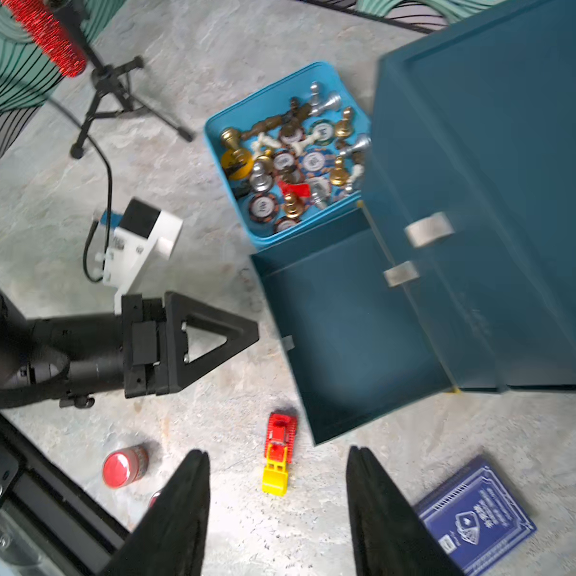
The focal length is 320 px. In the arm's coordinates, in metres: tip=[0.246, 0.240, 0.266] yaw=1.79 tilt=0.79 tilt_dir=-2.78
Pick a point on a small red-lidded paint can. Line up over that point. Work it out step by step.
Small red-lidded paint can: at (126, 462)
Going straight down, the gripper lands at: (305, 420)
Gap right in the picture ≈ -0.184 m
Gap up in the picture ≈ -0.041 m
Picture right, in the arm's axes = (cos(yaw), sin(yaw)) = (cos(1.79), sin(1.79)) = (-0.217, 0.976)
Picture up, in the arm's axes = (-sin(yaw), cos(yaw)) = (-0.976, -0.217)
Move = gap right × picture right + gap up × picture up = -0.184 × (-0.217, 0.976) + (-0.041) × (-0.976, -0.217) = (0.080, -0.171) m
Goal = tip + move = (0.246, 0.240) + (0.080, -0.171) = (0.326, 0.069) m
Length of the move = √(0.080² + (-0.171)²) = 0.189 m
Lined up to begin with (within 0.02 m)? 0.189 ≥ 0.02, so no
